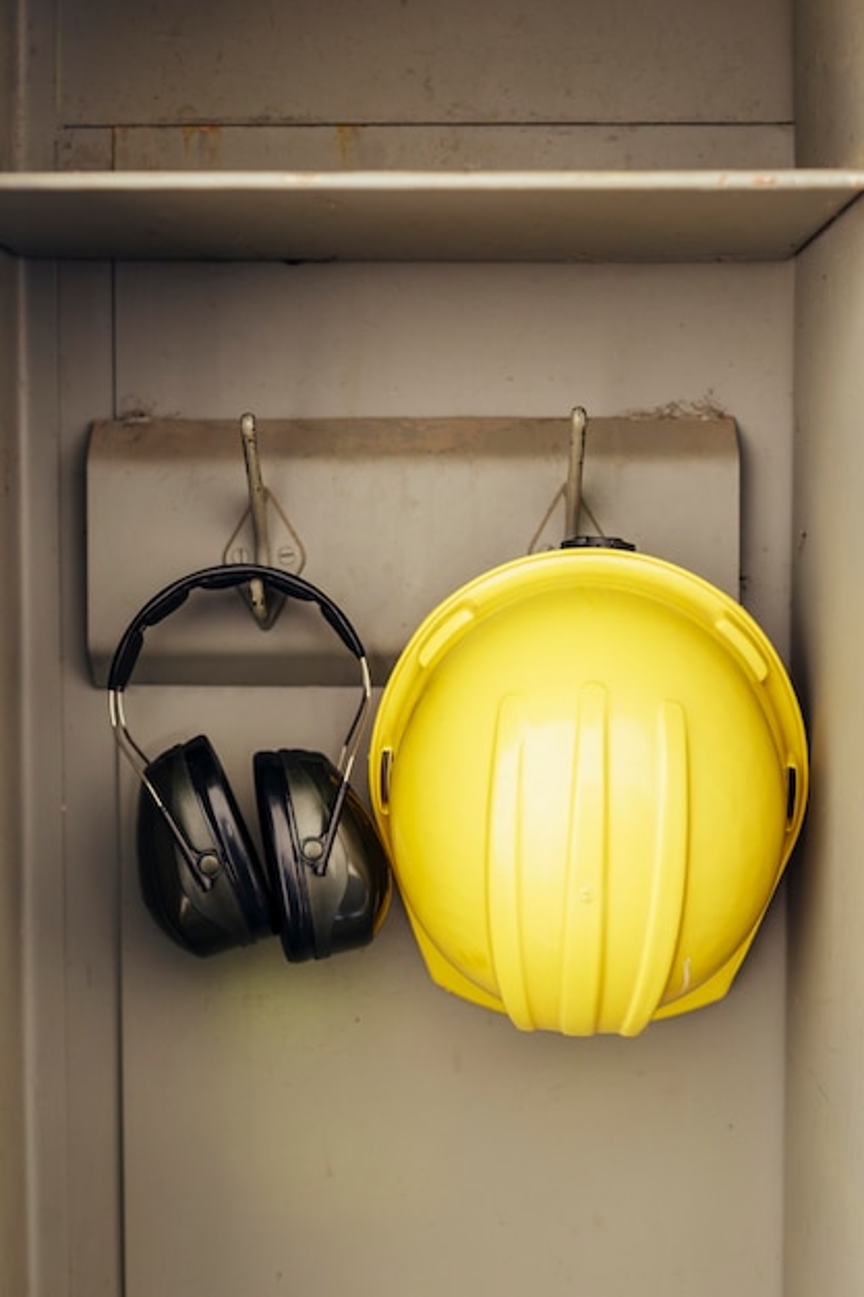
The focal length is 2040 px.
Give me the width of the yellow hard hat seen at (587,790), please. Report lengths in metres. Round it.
0.22 metres
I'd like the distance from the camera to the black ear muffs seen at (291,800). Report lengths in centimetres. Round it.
108 centimetres
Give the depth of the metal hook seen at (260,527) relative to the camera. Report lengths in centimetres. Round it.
115 centimetres
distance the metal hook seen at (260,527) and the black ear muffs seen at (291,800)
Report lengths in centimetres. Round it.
17 centimetres
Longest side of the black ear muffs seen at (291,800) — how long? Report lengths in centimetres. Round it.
21 centimetres
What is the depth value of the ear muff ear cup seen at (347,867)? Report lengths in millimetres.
1081 millimetres
